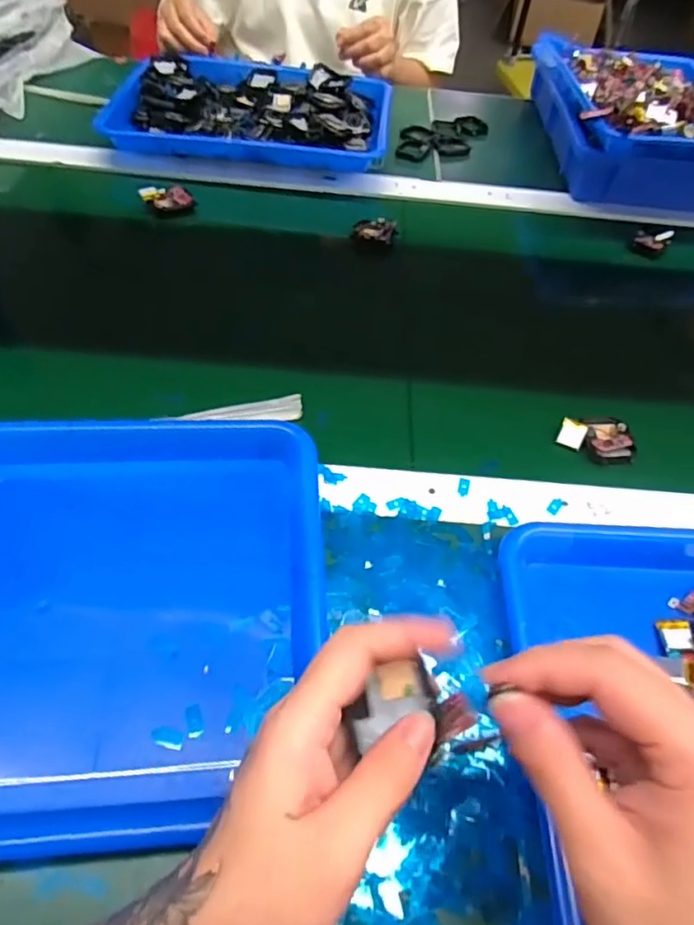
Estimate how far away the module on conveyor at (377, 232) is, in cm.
62.0
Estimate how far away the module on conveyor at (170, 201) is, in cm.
62.6
